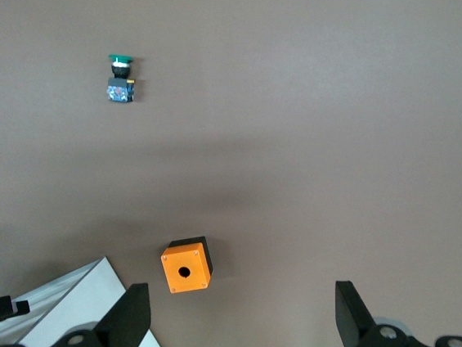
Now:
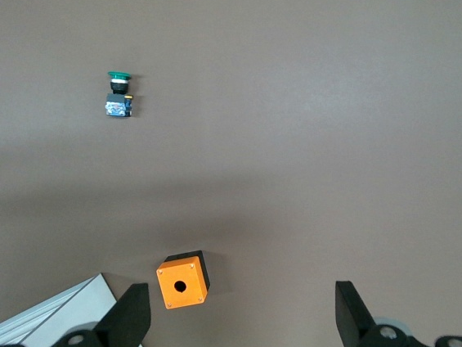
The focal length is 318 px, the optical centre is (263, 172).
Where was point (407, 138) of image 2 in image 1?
[414, 130]
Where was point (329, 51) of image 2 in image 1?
[339, 37]
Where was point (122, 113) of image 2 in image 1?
[124, 98]
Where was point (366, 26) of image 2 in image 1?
[379, 11]
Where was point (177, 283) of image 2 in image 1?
[181, 269]
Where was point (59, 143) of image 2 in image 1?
[60, 127]
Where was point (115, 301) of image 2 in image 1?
[121, 283]
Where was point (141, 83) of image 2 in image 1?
[143, 66]
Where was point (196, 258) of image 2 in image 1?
[200, 244]
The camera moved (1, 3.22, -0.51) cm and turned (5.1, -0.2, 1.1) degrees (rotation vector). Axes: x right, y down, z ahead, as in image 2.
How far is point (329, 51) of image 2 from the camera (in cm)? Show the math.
Same point in image 1: (339, 37)
Lens distortion: small
Corrected for the turn = (339, 37) rotated by (-5.1, 0.2, -1.1) degrees = (335, 68)
Shift in y = 68 - 51 = 17 px
Pixels from centre = 68 - 172 = -104 px
Depth = (focal length * move down - pixels from centre * move ahead) / shift = (318 * 3.22 - (-104) * (-0.51)) / 17 = (1023.96 - 53.04) / 17 = 970.92 / 17 = 57.1 cm
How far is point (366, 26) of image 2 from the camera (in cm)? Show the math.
Same point in image 1: (379, 11)
Lens distortion: small
Corrected for the turn = (379, 11) rotated by (-5.1, 0.2, -1.1) degrees = (373, 43)
Shift in y = 43 - 26 = 17 px
Pixels from centre = 43 - 172 = -129 px
Depth = (focal length * move down - pixels from centre * move ahead) / shift = (318 * 3.22 - (-129) * (-0.51)) / 17 = (1023.96 - 65.79) / 17 = 958.17 / 17 = 56.4 cm
